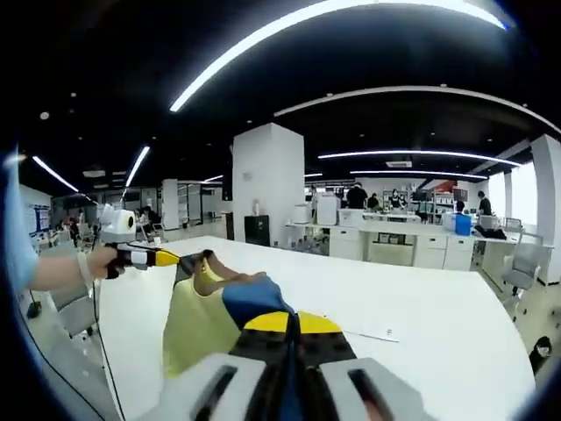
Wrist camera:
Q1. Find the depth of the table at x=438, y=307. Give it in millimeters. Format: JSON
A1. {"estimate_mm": 395}

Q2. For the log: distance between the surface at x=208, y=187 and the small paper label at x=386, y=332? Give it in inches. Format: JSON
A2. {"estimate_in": 222.7}

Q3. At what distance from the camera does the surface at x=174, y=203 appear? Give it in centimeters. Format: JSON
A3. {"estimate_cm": 493.6}

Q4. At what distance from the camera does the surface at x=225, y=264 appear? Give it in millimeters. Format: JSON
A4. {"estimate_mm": 946}

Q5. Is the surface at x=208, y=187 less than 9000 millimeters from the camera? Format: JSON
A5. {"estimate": true}

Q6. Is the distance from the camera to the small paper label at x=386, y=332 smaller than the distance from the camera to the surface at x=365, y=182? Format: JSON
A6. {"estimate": true}

